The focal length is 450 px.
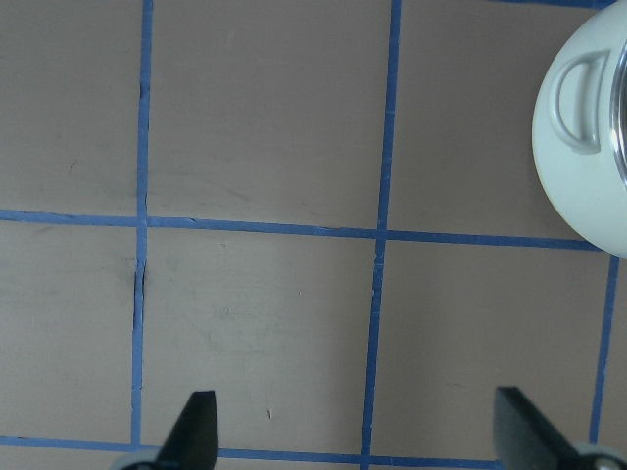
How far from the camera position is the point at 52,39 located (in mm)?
436

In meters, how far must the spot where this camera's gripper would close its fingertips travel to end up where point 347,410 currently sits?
0.33

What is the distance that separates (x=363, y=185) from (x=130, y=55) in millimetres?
259

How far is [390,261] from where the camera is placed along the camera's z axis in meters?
0.46

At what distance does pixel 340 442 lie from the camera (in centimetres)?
47.1

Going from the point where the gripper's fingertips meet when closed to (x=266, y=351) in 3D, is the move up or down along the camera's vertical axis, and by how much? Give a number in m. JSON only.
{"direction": "down", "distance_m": 0.061}

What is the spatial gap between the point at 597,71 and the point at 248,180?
303 millimetres

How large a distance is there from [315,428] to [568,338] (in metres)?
0.28

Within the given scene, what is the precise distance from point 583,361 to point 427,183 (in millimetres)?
246

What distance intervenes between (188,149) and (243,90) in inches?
3.09

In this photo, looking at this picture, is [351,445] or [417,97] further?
[351,445]

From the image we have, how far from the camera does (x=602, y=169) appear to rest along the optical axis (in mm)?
330

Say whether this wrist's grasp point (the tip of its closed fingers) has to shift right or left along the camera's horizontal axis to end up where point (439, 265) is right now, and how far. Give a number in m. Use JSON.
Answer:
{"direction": "right", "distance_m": 0.111}

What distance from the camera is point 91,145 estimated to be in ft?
1.46

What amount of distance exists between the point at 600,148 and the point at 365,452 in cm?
36.0

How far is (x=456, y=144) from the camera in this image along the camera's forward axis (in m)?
0.45

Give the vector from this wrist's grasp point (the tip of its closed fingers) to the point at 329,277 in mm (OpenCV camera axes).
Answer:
(0, -15, 297)

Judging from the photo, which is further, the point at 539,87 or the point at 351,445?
the point at 351,445

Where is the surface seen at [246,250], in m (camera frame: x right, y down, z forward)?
(-0.072, 0.016, 0.454)

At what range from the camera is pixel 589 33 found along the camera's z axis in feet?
1.16

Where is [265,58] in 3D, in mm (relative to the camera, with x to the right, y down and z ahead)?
(-50, -171, 439)

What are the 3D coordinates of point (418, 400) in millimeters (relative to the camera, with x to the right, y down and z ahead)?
(104, 173, 468)

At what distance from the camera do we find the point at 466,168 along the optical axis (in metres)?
0.45

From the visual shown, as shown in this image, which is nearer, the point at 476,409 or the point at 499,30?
the point at 499,30

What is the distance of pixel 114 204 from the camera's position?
44.9 centimetres
